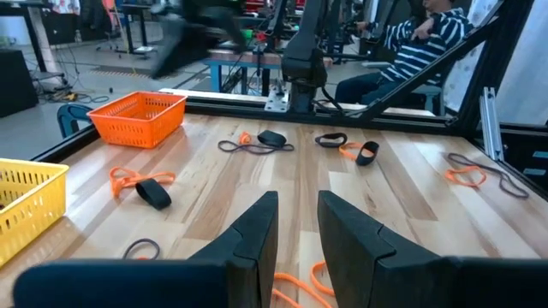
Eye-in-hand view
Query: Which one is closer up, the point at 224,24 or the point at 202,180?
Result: point at 224,24
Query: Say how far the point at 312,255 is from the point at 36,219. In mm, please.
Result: 280
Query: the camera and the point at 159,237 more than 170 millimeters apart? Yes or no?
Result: Yes
